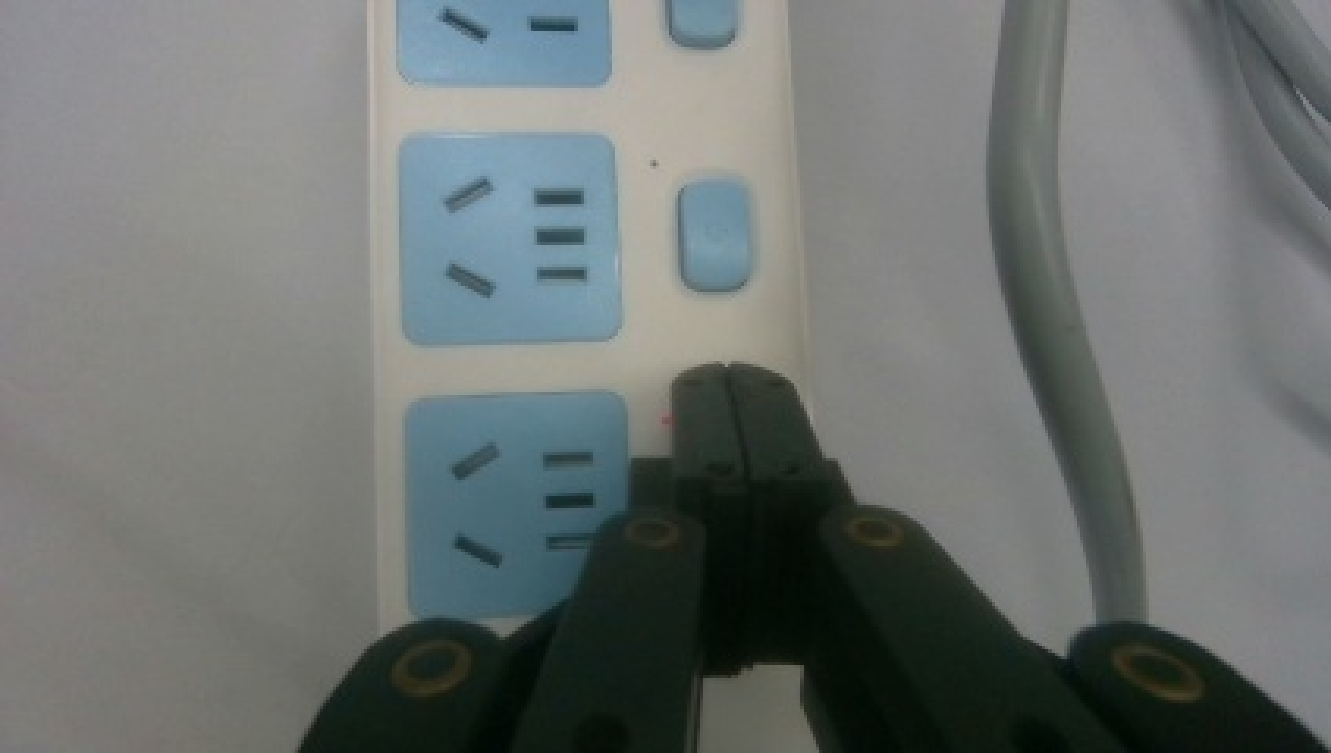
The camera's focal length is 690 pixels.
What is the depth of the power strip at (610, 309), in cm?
11.1
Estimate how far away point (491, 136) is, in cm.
11.0
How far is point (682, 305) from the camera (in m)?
0.11
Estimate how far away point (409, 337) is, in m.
0.11
